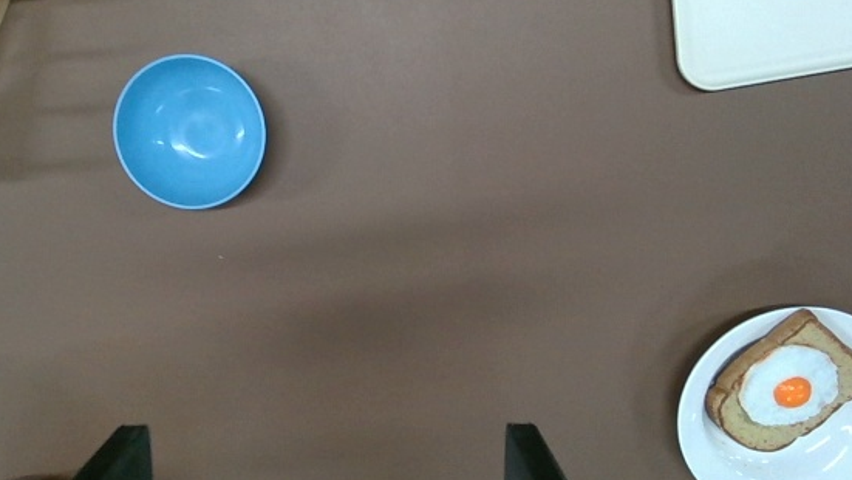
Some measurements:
9 inches of clearance, enough for the fried egg? True or false?
True.
Let me check the distance from the fried egg near (790, 384) to the egg toast near (801, 327). I need it in inches. No need to be exact.
Roughly 2 inches in a straight line.
